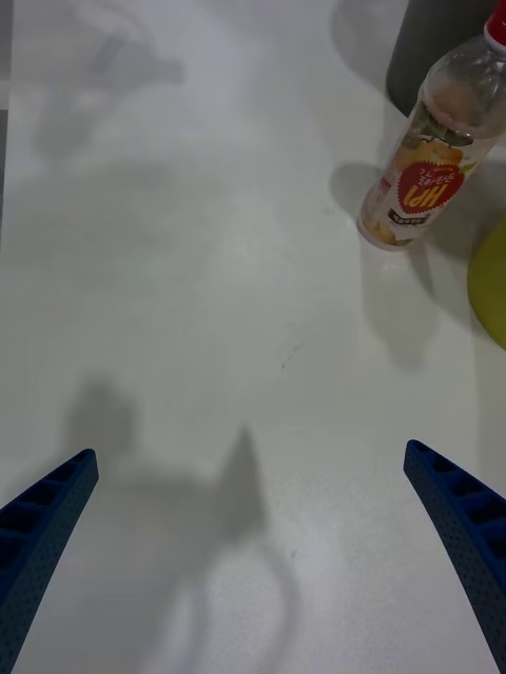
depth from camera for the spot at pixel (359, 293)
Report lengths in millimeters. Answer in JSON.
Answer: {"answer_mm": 381}
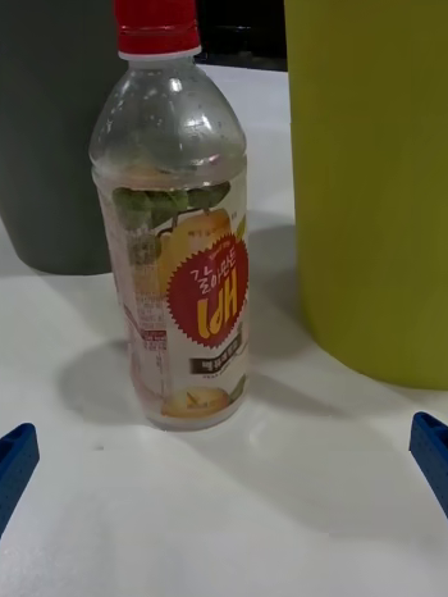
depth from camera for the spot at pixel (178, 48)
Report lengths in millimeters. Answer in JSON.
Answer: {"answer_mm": 183}
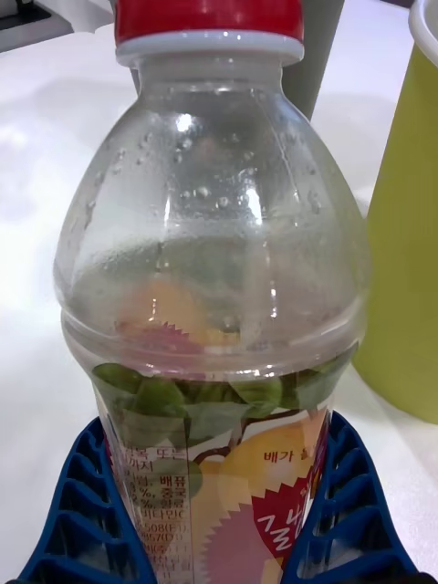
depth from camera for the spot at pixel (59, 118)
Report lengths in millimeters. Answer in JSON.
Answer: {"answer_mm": 553}
